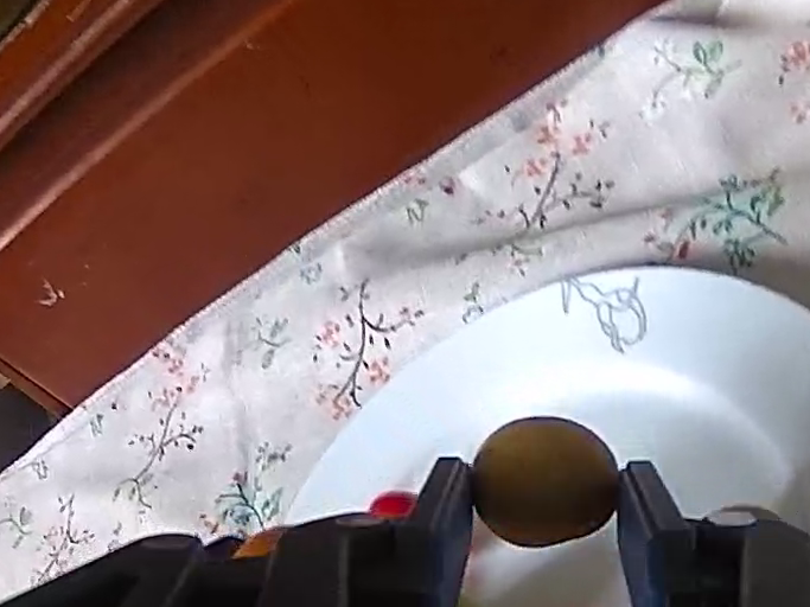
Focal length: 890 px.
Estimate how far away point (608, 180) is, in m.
0.312
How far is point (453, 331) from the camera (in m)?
0.285
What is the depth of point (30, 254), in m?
0.343
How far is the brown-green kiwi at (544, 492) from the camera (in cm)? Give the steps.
Real size: about 2.2 cm
Endpoints: (544, 416), (544, 547)
Apparent size = 547 - 416 = 131 px
Distance from the camera = focal length * real size / apparent size = 890 * 2.2 / 131 = 14.9 cm
